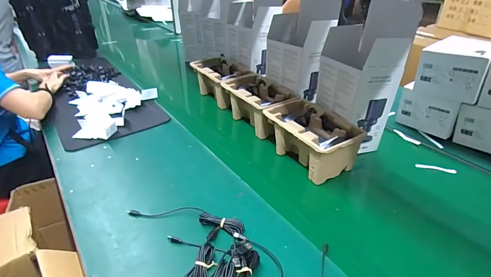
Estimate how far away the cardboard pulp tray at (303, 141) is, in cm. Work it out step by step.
Edge pixels: (263, 111), (353, 164)
True span: about 26.4 cm
Span in the image = sqrt((353 - 263)^2 + (164 - 111)^2) = 104 px
Focal length: about 290 px
Distance from the camera = focal length * true span / span in the image = 290 * 26.4 / 104 = 73.6 cm
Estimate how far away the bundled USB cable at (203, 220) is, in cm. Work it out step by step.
Edge pixels: (129, 210), (243, 232)
True span: about 23.3 cm
Span in the image = sqrt((243 - 129)^2 + (232 - 210)^2) = 116 px
Distance from the camera = focal length * true span / span in the image = 290 * 23.3 / 116 = 58.2 cm
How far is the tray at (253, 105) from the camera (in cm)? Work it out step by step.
Edge pixels: (221, 82), (299, 97)
True span: about 24.3 cm
Span in the image = sqrt((299 - 221)^2 + (97 - 82)^2) = 79 px
Distance from the camera = focal length * true span / span in the image = 290 * 24.3 / 79 = 89.2 cm
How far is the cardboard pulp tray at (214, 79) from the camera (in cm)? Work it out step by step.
Edge pixels: (189, 62), (253, 73)
True span: about 22.8 cm
Span in the image = sqrt((253 - 189)^2 + (73 - 62)^2) = 65 px
Distance from the camera = focal length * true span / span in the image = 290 * 22.8 / 65 = 101.7 cm
